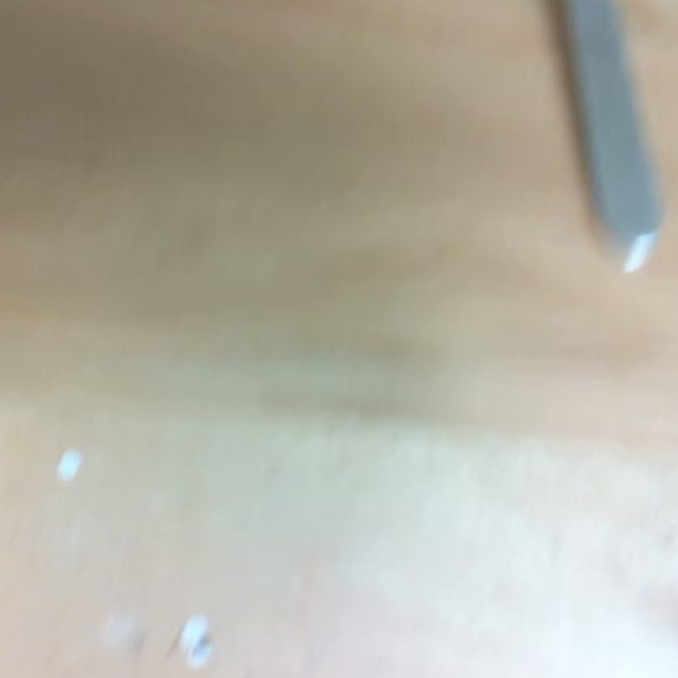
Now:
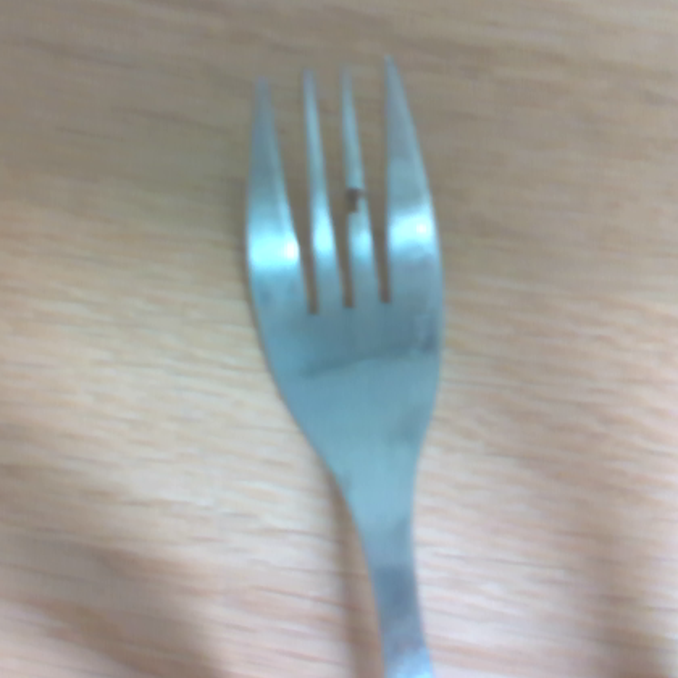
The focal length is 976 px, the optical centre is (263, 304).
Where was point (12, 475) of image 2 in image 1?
out of view
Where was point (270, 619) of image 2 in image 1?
out of view
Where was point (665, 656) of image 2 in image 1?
out of view
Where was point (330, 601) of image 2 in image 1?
out of view
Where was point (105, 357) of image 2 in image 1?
out of view
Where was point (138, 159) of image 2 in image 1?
out of view
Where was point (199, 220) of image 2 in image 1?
out of view
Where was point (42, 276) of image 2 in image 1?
out of view
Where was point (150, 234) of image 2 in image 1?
out of view
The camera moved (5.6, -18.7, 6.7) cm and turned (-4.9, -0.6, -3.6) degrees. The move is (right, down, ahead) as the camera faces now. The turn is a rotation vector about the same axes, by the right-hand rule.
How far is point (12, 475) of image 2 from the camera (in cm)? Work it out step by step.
Same point in image 1: out of view, so can't triangulate
Estimated depth ~ 15.2 cm
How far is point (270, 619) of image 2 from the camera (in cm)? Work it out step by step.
Same point in image 1: out of view, so can't triangulate
Estimated depth ~ 15.1 cm
